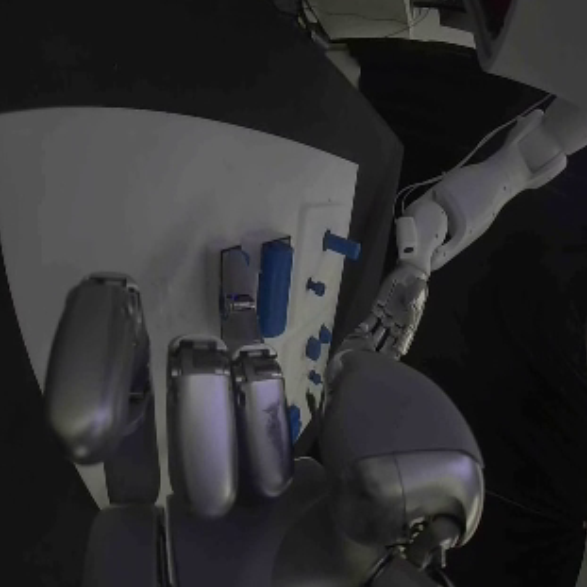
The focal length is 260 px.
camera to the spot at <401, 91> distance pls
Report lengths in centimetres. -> 115.0 centimetres.
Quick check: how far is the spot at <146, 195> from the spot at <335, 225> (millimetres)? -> Estimated: 252 millimetres.
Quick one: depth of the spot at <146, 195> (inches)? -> I'd say 4.6 inches.
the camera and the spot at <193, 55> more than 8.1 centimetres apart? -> yep
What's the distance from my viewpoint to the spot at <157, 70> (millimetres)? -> The camera is 102 millimetres from the spot at <157, 70>.
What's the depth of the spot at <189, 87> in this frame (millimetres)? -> Looks like 121 millimetres.
